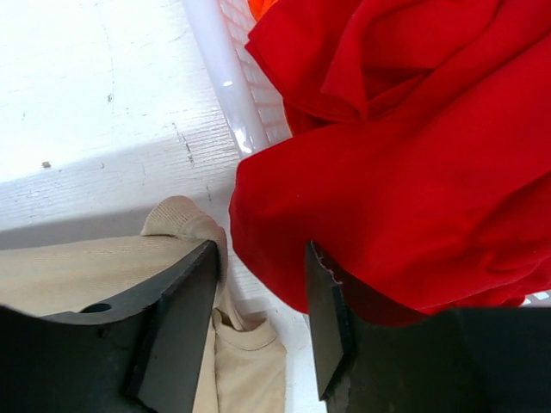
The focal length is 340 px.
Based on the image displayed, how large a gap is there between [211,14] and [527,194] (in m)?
0.147

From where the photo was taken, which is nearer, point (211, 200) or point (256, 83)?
point (256, 83)

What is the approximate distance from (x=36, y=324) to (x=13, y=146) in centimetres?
28.4

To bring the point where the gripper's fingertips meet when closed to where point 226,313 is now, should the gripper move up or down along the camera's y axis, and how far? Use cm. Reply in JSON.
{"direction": "down", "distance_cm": 6.8}

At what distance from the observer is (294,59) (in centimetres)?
14.5

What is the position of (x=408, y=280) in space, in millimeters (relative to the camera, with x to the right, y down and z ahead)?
(60, 31, 151)

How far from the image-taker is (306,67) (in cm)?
14.6

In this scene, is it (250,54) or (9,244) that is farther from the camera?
(9,244)

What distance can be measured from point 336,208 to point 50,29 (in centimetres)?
24.7

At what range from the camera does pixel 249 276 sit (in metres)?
0.280

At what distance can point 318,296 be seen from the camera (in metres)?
0.113

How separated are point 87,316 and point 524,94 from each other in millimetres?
157

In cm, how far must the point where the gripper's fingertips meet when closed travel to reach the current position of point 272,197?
2.4

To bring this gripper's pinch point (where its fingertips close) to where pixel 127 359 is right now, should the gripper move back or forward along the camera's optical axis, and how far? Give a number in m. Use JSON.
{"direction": "back", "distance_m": 0.090}

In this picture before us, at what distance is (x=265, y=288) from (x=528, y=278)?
0.181m

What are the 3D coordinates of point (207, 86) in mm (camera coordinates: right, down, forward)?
(-50, -93, 248)

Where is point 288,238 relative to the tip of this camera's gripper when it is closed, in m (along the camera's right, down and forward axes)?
(0.012, -0.004, 0.007)

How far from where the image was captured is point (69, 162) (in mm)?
259

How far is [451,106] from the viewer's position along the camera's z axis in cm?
13.2

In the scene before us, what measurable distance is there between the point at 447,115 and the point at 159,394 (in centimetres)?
13.5

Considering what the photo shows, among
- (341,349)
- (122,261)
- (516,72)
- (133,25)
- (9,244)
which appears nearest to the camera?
(341,349)

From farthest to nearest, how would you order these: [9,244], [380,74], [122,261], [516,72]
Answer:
[9,244]
[122,261]
[380,74]
[516,72]

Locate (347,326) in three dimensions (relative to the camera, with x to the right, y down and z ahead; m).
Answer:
(0.016, 0.025, 0.074)

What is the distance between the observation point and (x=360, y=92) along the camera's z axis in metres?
0.132

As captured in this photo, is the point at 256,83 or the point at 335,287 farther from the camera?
the point at 256,83

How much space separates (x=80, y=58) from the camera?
24.4 cm

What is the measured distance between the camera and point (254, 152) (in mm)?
153
